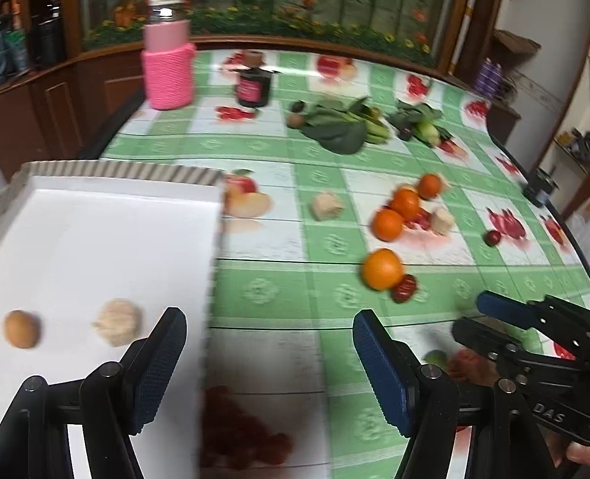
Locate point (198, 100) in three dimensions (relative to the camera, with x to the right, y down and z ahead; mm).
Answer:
(-159, -238, 424)

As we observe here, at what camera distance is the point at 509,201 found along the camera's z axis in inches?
15.29

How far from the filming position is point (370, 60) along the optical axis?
1.071 metres

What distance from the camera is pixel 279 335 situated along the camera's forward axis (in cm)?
18.8

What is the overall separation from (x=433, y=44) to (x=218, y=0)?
3.510 feet

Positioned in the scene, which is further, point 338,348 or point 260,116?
point 260,116

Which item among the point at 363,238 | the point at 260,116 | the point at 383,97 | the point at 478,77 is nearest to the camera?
the point at 363,238

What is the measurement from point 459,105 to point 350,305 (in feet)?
2.087

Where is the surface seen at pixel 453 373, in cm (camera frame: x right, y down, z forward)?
(12.7, 10.3, 18.2)

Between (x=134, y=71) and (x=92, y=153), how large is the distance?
0.996 m

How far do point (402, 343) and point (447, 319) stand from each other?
16.3cm

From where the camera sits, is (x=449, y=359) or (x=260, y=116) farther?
(x=260, y=116)

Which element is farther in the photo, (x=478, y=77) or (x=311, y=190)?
(x=478, y=77)

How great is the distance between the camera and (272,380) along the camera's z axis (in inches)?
6.53

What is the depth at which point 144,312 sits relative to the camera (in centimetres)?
17.4

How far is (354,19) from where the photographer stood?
1.032m

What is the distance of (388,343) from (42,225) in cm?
28.8

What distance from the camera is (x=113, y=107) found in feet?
3.385

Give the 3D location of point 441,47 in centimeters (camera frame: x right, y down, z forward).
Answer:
(79.7, -100.5, 111.5)

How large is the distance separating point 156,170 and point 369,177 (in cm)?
23.9

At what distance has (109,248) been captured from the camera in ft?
0.650

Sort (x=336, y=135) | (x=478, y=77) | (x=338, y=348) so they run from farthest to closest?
(x=478, y=77), (x=336, y=135), (x=338, y=348)

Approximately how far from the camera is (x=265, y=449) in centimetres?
13.6
